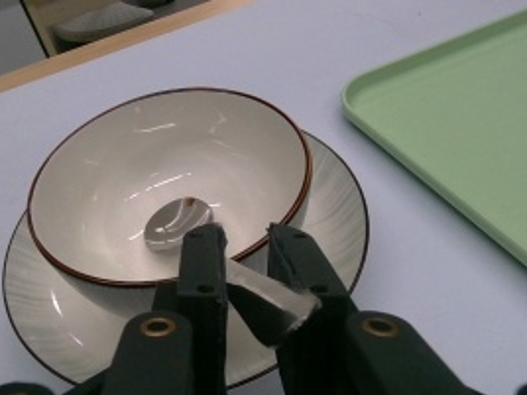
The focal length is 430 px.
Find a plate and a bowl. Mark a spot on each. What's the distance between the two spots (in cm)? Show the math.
Plate: at (69, 329), depth ≈ 19.7 cm
Bowl: at (189, 142), depth ≈ 21.2 cm
Gap across the image ≈ 10.5 cm
Depth gap = 21.2 - 19.7 = 1.5 cm
Distance = sqrt(gap across the image^2 + depth gap^2) = sqrt(10.5^2 + 1.5^2) = 10.6 cm
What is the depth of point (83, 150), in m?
0.201
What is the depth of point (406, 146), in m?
0.256
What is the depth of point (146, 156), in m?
0.214
